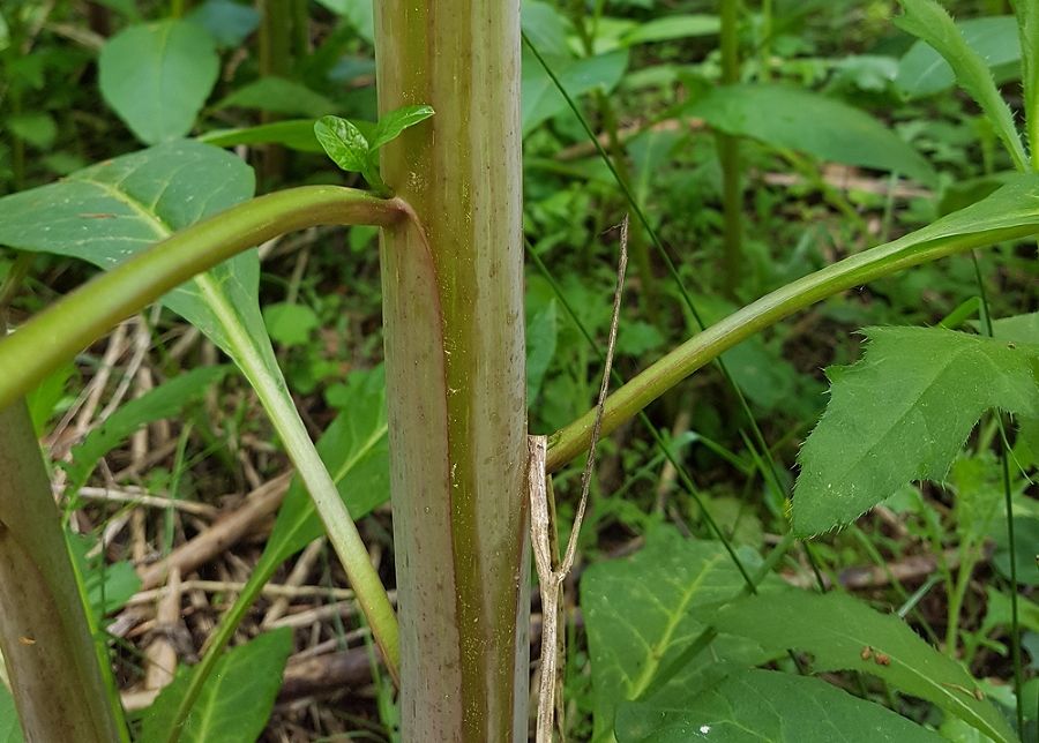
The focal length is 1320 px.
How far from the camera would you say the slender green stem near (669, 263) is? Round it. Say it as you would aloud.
Thirty-five centimetres.
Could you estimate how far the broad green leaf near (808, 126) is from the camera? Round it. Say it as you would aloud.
Forty-eight centimetres.
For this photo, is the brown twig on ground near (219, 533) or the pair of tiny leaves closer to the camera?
The pair of tiny leaves.
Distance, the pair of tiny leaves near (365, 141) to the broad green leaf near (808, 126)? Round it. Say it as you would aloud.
Twenty-six centimetres.
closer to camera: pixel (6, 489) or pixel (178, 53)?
Pixel (6, 489).
